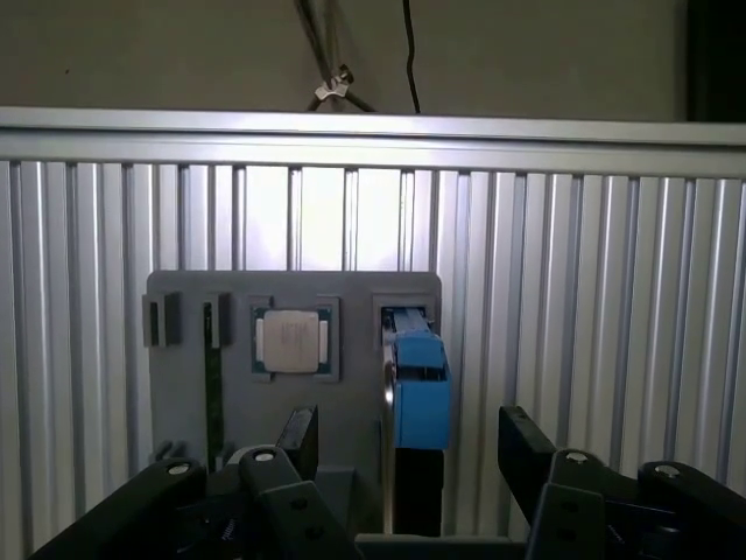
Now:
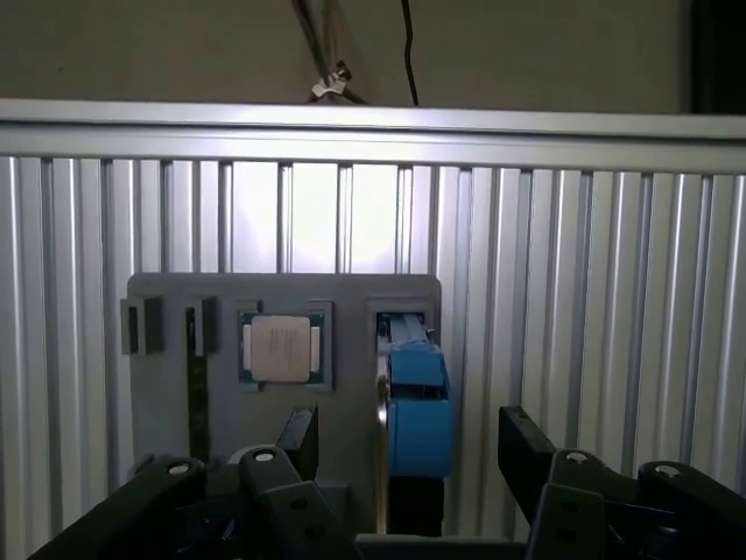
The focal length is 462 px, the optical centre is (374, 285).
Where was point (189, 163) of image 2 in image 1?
[205, 168]
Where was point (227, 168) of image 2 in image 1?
[241, 172]
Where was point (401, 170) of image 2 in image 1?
[404, 174]
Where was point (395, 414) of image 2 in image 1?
[401, 394]
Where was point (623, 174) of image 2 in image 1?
[611, 178]
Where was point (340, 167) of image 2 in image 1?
[347, 171]
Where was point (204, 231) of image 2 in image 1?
[219, 231]
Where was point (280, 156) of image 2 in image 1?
[290, 161]
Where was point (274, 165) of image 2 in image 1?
[284, 169]
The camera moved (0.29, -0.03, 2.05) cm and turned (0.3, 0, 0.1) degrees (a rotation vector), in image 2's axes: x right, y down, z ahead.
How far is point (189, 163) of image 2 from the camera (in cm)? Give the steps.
Match in image 1: (205, 168)
Lens distortion: small
Corrected for the turn = (205, 168) rotated by (-0.3, 0, -0.1) degrees = (205, 171)
Parallax in x = 205 - 189 = 16 px
Pixels from centre = 205 - 374 = -169 px
Depth = (focal length · move right - pixels from centre · move ahead) / parallax = (462 · 0.29 - (-169) · 2.05) / 16 = (133.98 - (-346.45)) / 16 = 480.43 / 16 = 30.0 cm
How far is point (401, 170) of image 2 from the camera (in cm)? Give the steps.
Match in image 1: (404, 174)
Lens distortion: small
Corrected for the turn = (404, 174) rotated by (-0.3, 0, -0.1) degrees = (404, 177)
Parallax in y = 177 - 170 = 7 px, too small to triangulate
Depth by eye ≈ 30.2 cm
